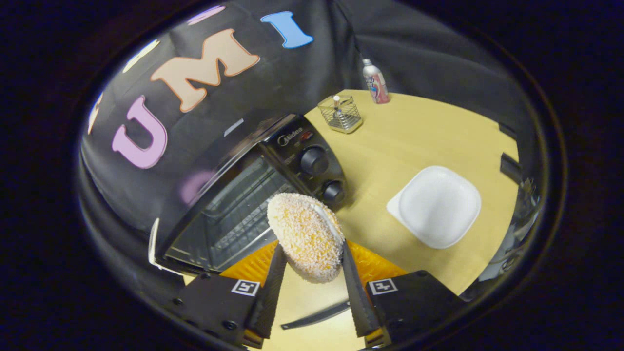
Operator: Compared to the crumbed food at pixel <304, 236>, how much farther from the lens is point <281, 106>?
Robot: 463 mm
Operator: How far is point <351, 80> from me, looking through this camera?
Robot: 649 mm
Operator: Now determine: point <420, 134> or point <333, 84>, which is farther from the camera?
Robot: point <333, 84>
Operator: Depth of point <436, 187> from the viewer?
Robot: 204 mm
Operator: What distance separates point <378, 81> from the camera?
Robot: 348 mm
